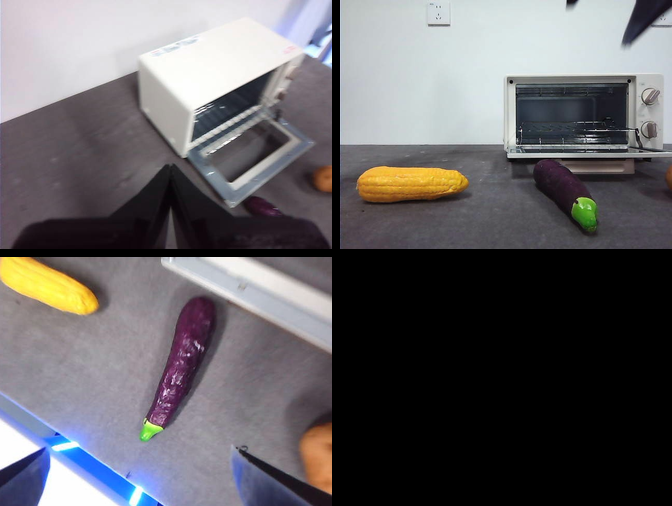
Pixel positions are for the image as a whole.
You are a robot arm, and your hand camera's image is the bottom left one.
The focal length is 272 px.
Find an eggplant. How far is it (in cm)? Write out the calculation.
Position in the image: (180, 369)
Opposite edges: (159, 432), (205, 296)
Span in pixels = sqrt((205 - 159)**2 + (432 - 296)**2) = 144 px
True span ~ 15.2 cm
Depth = focal length * true span / span in pixels = 272 * 15.2 / 144 = 28.7 cm
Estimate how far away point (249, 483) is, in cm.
11.1
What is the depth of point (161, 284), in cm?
32.2
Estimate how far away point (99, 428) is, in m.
0.34
